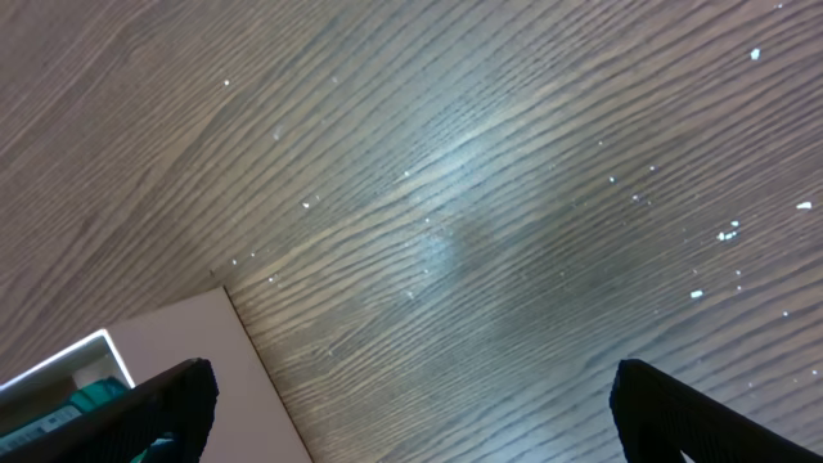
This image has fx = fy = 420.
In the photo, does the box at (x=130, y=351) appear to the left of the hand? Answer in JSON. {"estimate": true}
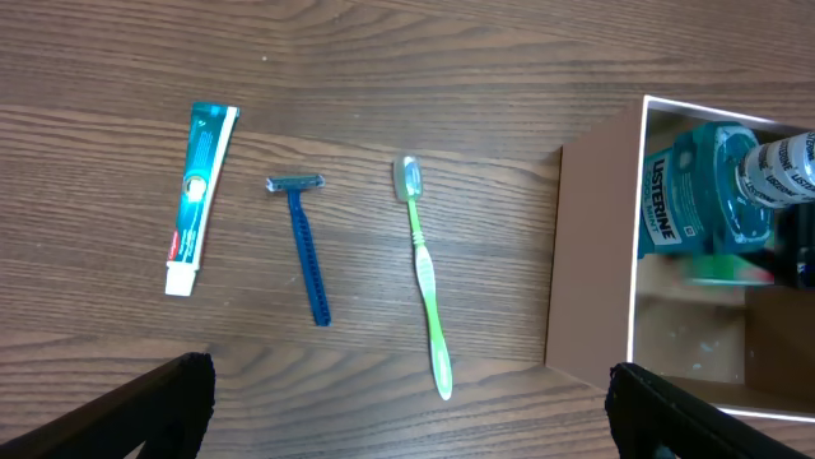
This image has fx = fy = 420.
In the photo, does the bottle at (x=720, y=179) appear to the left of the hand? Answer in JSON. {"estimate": false}
